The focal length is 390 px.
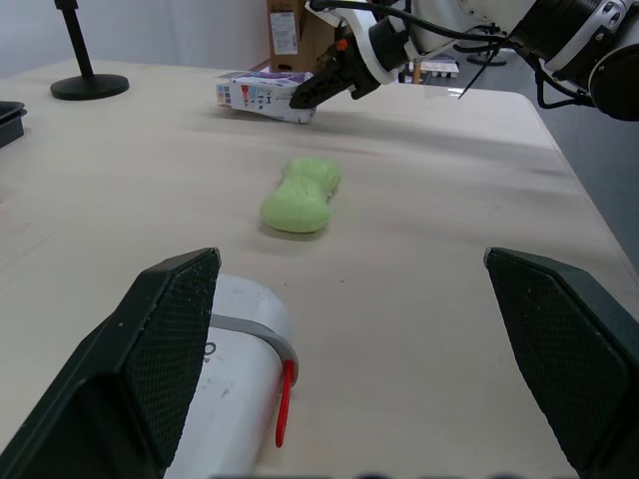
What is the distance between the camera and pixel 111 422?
0.193 feet

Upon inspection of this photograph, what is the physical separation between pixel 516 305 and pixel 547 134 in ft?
1.551

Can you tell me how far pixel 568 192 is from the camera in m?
0.347

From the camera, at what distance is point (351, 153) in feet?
1.336

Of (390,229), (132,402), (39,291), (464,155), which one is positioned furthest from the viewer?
(464,155)

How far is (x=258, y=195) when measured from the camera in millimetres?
331

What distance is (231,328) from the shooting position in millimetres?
167

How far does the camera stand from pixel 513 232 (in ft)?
0.988

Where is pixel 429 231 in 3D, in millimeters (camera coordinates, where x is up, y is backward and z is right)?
(6, -298, 82)

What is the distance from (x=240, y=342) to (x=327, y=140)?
314 mm

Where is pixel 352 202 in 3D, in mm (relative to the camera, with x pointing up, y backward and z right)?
(31, -330, 26)

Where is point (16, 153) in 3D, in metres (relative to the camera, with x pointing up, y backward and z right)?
(0.088, -0.398, -0.314)

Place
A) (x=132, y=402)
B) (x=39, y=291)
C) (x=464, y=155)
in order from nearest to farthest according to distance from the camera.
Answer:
(x=132, y=402)
(x=39, y=291)
(x=464, y=155)

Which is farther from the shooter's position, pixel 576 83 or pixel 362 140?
pixel 362 140

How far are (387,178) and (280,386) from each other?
24.4 centimetres

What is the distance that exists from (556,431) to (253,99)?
1.503 ft

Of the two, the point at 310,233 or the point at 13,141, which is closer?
the point at 310,233

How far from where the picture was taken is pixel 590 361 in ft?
0.213

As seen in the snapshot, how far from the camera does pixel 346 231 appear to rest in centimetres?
29.7

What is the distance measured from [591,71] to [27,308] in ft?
1.448

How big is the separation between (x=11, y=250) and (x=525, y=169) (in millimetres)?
440

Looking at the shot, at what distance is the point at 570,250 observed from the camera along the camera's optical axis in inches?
11.18

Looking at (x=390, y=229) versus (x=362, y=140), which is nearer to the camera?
(x=390, y=229)
